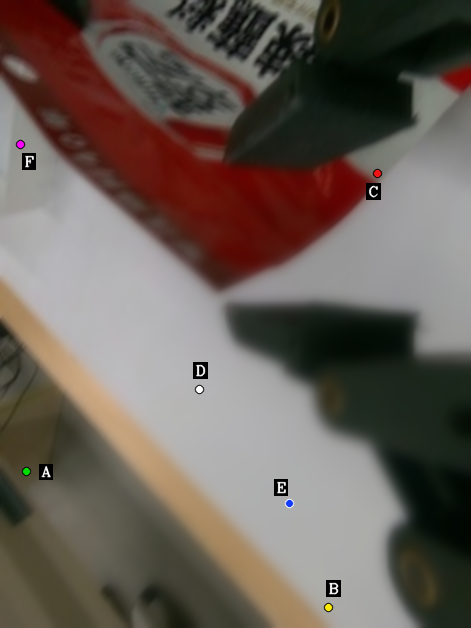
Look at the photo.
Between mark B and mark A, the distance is 182.4 centimeters.
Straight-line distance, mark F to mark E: 37.2 centimeters.
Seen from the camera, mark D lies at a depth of 36.6 centimeters.
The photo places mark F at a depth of 35.7 centimeters.
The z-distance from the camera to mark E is 34.1 centimeters.
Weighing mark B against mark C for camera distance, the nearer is mark C.
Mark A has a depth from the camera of 184.2 centimeters.
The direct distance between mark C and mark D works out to 25.7 centimeters.
